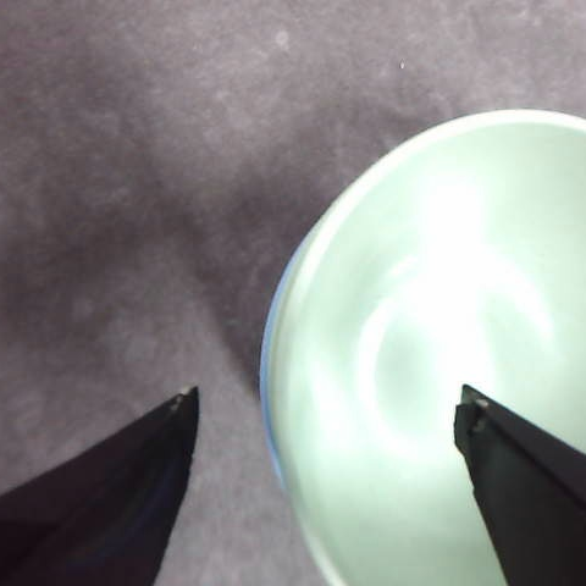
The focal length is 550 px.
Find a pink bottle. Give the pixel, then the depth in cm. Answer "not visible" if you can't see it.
not visible
